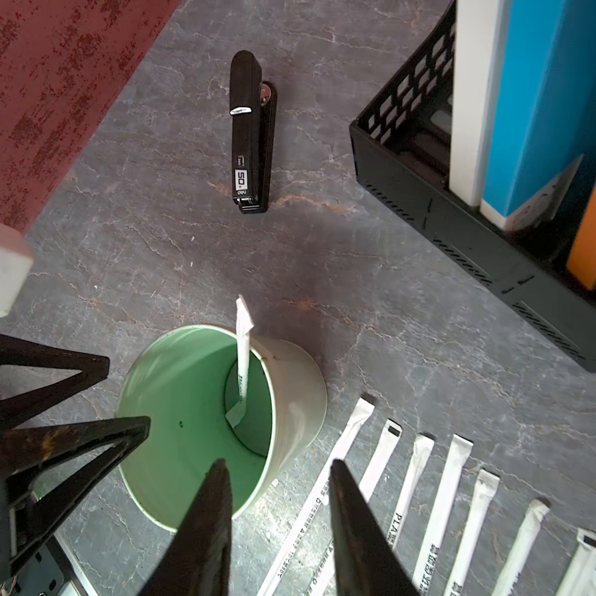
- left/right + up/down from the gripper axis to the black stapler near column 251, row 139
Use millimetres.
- Shift 35mm left and 65mm up.
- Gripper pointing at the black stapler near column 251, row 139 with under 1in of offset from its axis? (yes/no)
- No
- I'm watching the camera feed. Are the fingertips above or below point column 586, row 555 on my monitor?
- In the image, the fingertips are above point column 586, row 555.
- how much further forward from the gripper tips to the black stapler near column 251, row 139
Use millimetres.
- The black stapler near column 251, row 139: 311mm.
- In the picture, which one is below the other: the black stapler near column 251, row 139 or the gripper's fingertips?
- In the picture, the gripper's fingertips are below the black stapler near column 251, row 139.
